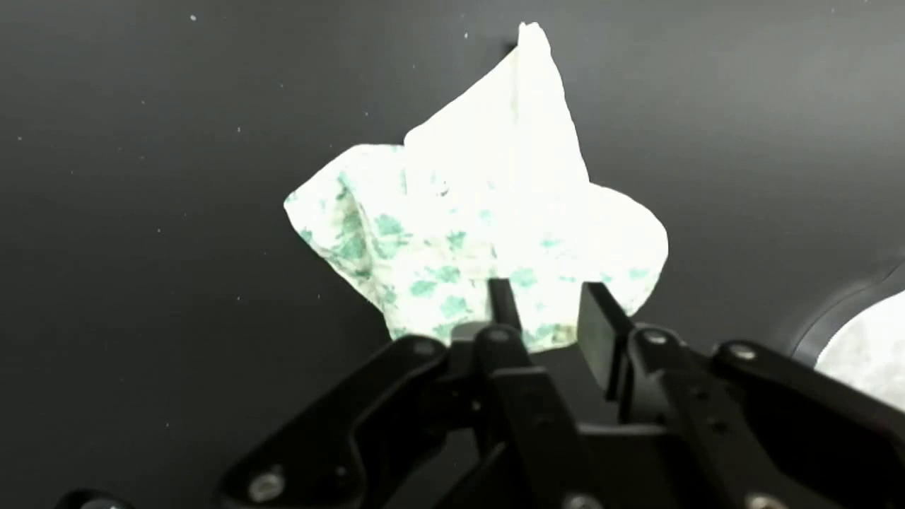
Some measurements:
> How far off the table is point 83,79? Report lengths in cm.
0.0 centimetres.
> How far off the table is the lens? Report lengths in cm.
30.4 centimetres.
